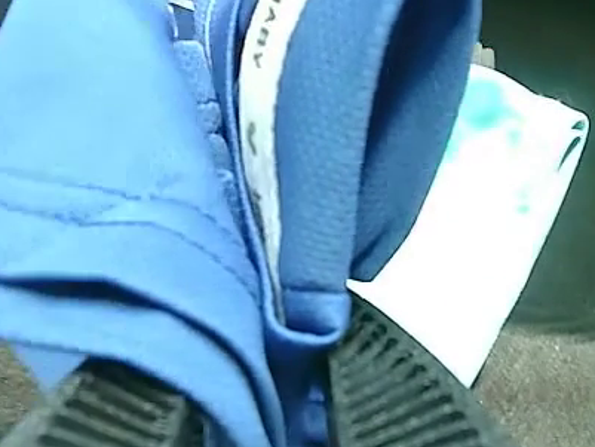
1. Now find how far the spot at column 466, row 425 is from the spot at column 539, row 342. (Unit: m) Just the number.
0.322
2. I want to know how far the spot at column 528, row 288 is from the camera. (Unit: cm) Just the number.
39.1
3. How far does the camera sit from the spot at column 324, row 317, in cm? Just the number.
10.5
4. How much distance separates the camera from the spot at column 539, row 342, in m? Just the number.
0.388
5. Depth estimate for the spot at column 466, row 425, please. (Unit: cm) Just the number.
9.0
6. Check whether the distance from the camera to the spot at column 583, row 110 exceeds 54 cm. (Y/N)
N
